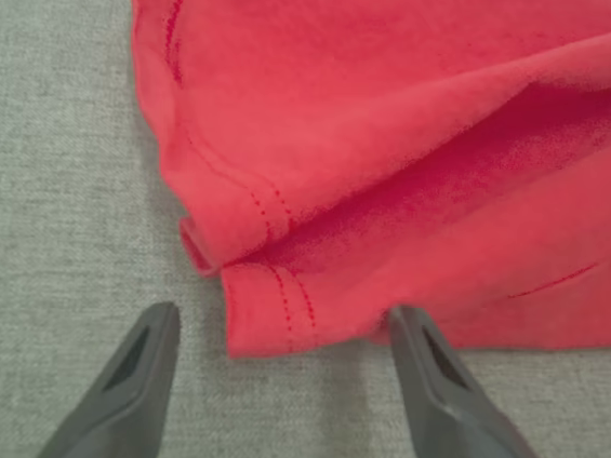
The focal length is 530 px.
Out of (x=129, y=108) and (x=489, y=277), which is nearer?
(x=489, y=277)

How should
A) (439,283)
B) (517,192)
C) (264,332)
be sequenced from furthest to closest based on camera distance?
(517,192) → (439,283) → (264,332)

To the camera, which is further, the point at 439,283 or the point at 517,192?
the point at 517,192

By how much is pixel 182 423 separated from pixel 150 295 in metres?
0.031

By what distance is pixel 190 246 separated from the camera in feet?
0.392

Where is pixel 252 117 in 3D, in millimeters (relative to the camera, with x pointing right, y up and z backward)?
(-15, 31, -150)

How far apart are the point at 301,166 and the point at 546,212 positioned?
66mm

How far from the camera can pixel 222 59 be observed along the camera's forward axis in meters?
0.163

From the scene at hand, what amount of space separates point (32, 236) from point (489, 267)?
0.361 feet

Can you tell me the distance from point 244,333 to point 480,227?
0.225ft

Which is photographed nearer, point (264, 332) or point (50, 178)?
point (264, 332)

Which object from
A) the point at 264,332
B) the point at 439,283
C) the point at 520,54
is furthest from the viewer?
the point at 520,54

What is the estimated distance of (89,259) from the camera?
12.1 centimetres

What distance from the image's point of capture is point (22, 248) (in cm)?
11.8

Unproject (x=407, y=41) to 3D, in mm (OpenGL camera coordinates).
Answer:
(31, 57, -173)

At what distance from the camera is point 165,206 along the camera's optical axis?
136mm

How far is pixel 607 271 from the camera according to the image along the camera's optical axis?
0.486 ft

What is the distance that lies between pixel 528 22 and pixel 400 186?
0.074m

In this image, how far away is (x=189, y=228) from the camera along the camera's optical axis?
0.118m

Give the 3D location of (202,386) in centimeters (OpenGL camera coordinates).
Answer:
(-2.3, -3.5, -11.1)

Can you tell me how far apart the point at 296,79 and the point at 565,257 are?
90mm

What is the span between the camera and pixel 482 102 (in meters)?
0.140

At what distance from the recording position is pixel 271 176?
0.391 feet
